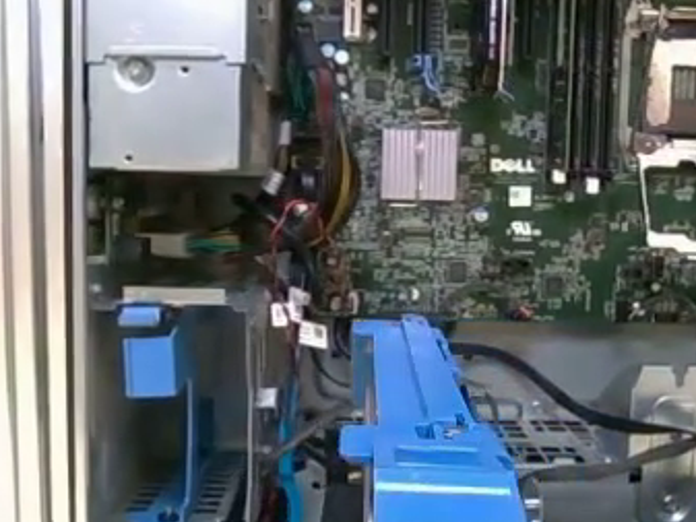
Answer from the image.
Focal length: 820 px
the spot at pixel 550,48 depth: 19 inches.
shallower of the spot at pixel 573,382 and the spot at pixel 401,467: The spot at pixel 401,467.
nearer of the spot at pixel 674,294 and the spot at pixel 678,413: The spot at pixel 678,413.
